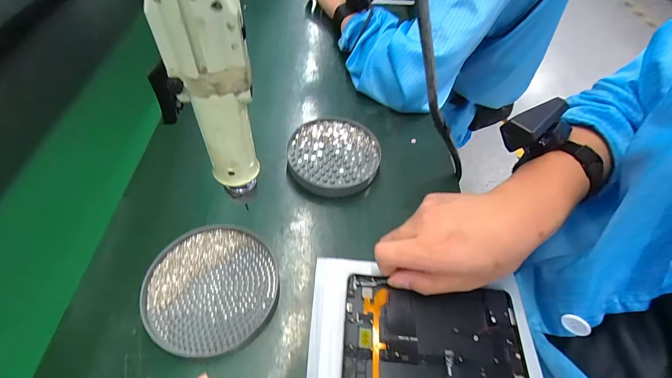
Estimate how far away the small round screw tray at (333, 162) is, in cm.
39.0
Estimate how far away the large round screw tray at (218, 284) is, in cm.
28.4
